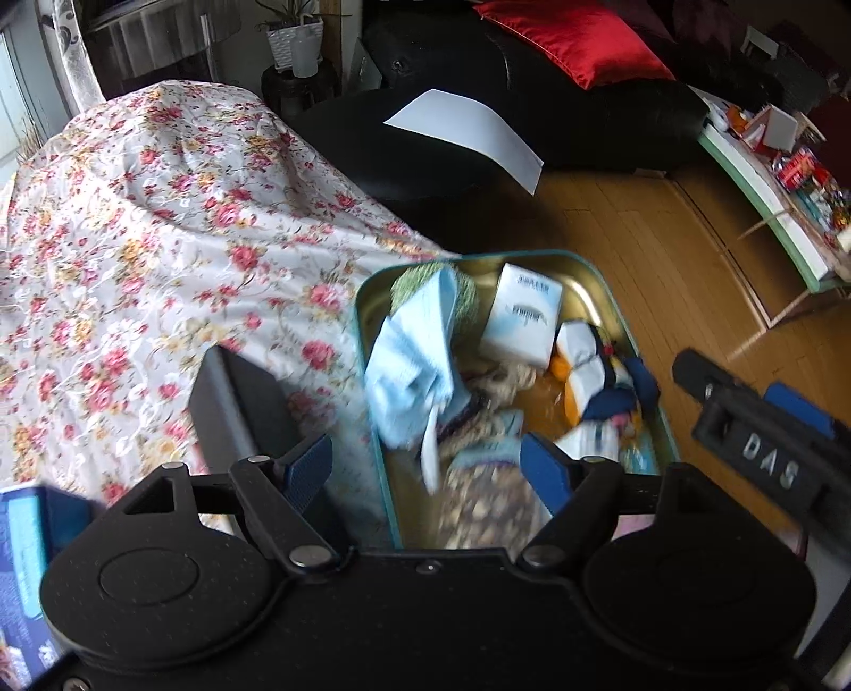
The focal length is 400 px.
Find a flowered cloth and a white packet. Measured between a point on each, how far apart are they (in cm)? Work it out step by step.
Flowered cloth: pixel (160, 255), depth ≈ 27.7 cm
White packet: pixel (524, 314), depth ≈ 27.8 cm
Offset in the image plane ≈ 30.4 cm
Depth offset = 27.8 − 27.7 = 0.1 cm
Distance = √(offset in the image plane² + depth offset²) = √(30.4² + 0.1²) = 30.4 cm
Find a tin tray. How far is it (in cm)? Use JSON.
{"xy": [585, 266], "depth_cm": 30.2}
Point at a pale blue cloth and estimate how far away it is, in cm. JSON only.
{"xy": [410, 362], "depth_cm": 18.8}
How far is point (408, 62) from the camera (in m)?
0.639
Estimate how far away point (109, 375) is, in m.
0.229
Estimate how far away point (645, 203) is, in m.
1.004
